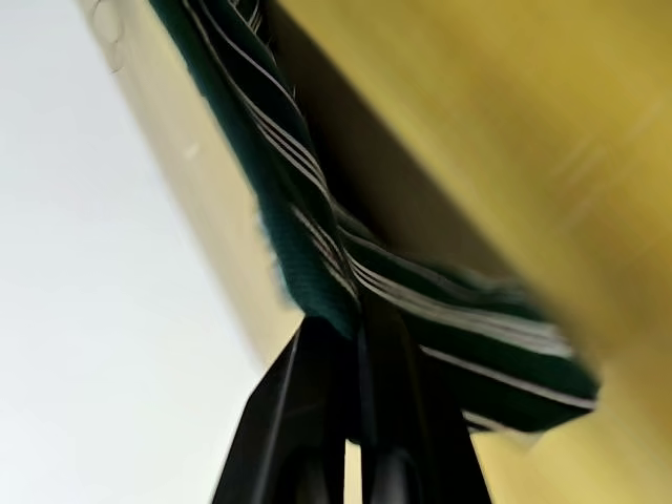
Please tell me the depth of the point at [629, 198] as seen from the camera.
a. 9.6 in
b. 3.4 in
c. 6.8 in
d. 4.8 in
d.
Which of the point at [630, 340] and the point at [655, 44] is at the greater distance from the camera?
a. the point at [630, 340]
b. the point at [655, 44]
a.
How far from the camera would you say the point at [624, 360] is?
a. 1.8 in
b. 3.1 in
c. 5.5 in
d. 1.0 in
c.
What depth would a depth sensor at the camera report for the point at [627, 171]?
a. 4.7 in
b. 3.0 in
a.
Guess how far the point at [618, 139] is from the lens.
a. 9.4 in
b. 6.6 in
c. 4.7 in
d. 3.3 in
c.
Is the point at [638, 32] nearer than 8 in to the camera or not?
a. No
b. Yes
b.
